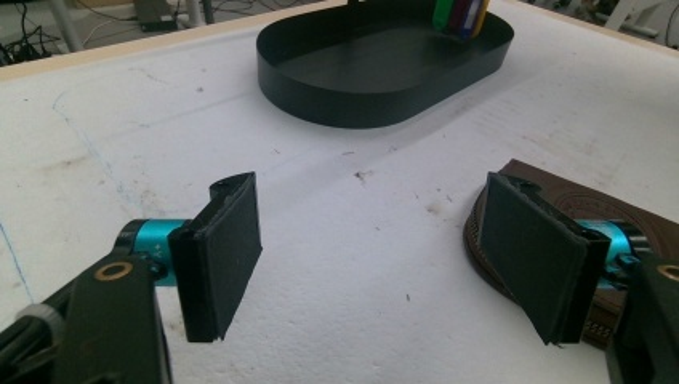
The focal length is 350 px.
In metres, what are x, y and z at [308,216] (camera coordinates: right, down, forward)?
(-0.018, 0.014, 0.197)

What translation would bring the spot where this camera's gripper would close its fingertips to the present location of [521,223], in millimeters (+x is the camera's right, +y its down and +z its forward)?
(37, 1, -25)

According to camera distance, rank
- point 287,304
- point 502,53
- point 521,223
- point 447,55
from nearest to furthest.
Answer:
point 521,223 → point 287,304 → point 502,53 → point 447,55

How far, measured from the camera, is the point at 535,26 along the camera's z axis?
47.9 cm

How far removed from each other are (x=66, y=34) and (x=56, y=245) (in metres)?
1.685

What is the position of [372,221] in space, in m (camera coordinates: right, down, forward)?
(0.019, 0.017, 0.199)

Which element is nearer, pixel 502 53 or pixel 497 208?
pixel 497 208

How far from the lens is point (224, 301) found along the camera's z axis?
80 mm

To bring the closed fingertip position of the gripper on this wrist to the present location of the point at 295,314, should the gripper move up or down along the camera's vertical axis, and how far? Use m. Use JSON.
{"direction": "down", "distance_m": 0.048}

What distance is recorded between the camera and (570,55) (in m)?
0.413

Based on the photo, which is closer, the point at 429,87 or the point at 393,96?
the point at 393,96

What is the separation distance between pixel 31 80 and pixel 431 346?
0.345 meters

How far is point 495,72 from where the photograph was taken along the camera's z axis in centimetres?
35.7

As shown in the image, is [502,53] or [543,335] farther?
[502,53]

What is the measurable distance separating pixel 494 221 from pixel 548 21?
0.538 metres

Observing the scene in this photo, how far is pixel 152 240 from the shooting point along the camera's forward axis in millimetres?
78

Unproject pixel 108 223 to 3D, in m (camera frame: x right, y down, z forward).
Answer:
(-0.122, 0.016, 0.182)

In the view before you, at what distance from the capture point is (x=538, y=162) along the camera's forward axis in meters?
0.255

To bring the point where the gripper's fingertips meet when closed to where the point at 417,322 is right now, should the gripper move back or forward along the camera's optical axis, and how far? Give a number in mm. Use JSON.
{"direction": "forward", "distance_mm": 45}

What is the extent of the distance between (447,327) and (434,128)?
0.532 feet

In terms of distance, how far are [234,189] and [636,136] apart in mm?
347

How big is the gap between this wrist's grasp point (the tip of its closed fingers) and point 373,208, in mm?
94

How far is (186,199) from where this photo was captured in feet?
0.652

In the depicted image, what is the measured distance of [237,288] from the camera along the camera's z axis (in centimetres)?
8.8

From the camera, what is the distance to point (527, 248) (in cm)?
8.6

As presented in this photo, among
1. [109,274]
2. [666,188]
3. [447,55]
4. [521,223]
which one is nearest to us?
[109,274]

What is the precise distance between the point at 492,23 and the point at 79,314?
1.500 ft
